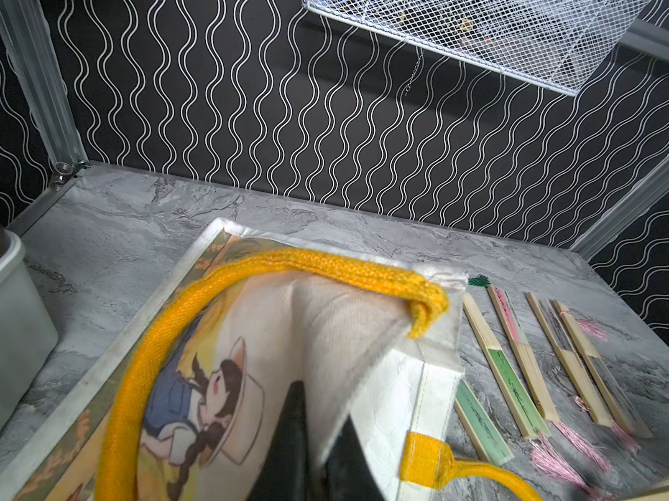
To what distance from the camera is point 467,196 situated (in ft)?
2.102

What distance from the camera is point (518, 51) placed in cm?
34.1

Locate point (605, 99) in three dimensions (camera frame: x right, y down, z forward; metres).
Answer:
(0.498, -0.262, 0.535)

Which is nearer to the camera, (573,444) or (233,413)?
(233,413)

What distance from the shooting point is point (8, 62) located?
1.127 ft

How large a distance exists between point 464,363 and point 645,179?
627 mm

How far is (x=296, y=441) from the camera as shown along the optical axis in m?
0.068

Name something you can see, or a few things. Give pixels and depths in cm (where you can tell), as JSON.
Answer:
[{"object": "yellow handle", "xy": [271, 265]}, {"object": "tote bags", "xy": [357, 329], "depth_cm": 9.2}]

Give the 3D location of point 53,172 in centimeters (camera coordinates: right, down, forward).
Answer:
(-48.2, -12.5, 44.6)

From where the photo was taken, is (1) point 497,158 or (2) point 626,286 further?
(2) point 626,286

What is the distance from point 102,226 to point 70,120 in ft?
0.681

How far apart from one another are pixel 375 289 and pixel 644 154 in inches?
33.24

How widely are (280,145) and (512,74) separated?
36.6 cm

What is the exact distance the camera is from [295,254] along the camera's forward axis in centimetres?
11.9

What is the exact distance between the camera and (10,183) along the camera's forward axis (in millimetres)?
377

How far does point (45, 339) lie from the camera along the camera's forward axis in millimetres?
254

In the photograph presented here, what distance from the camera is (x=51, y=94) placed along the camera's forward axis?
0.398 meters

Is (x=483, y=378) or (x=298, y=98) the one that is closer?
(x=483, y=378)
